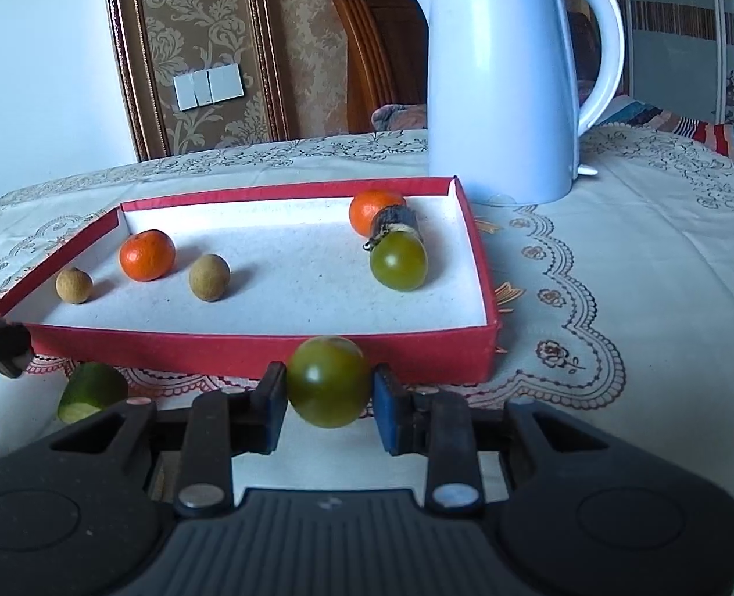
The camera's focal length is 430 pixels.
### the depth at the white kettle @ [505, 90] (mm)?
324

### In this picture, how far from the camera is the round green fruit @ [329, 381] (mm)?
127

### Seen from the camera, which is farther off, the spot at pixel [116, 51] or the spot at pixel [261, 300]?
spot at pixel [116, 51]

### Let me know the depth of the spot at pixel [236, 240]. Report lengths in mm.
338

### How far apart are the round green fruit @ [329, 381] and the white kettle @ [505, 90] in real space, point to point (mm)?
308

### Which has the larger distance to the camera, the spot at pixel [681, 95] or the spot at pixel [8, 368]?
spot at pixel [681, 95]

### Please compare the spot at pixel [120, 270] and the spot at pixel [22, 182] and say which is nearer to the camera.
spot at pixel [120, 270]

